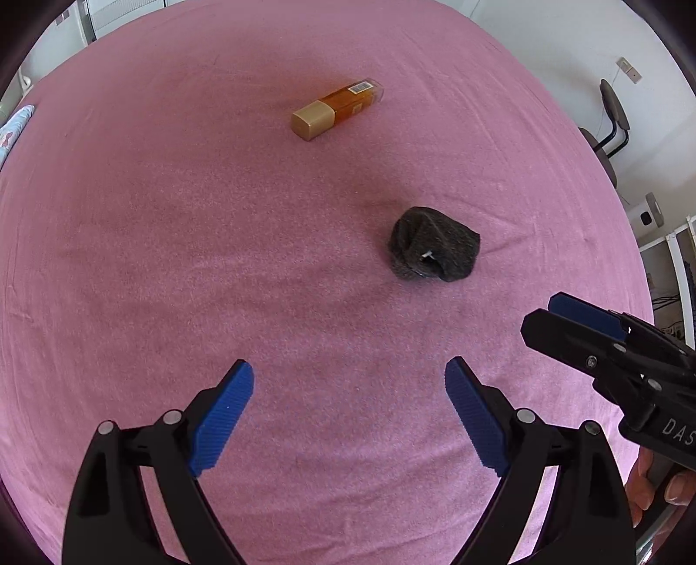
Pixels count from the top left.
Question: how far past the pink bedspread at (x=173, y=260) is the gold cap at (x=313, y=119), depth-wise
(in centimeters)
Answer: 3.1 centimeters

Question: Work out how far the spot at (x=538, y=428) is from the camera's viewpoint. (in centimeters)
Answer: 6.1 centimeters

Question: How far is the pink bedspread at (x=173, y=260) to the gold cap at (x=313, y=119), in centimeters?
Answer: 18.2 centimeters

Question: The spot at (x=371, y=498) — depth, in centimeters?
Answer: 16.7 centimeters

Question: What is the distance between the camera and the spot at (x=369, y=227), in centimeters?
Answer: 22.3 centimeters

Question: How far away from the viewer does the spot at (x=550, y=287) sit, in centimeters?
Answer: 24.6 centimeters

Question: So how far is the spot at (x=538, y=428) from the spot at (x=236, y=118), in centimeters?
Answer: 34.6 centimeters

